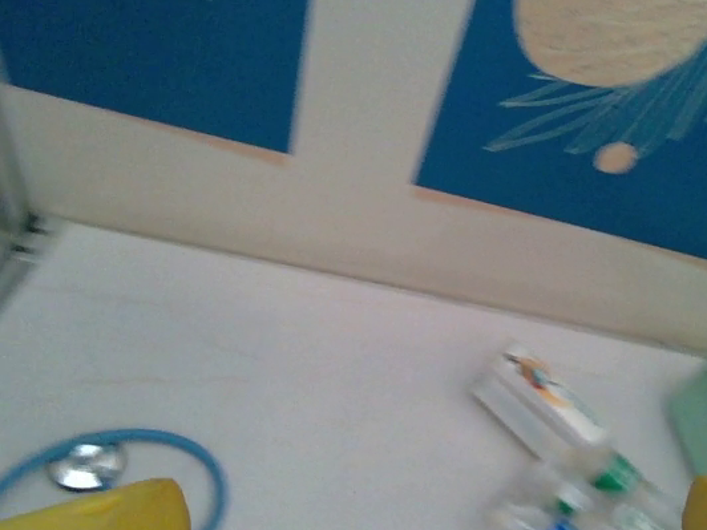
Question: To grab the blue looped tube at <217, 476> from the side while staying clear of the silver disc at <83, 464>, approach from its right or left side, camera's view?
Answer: Right.

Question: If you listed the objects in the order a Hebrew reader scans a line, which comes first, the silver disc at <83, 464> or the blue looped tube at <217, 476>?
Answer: The blue looped tube.

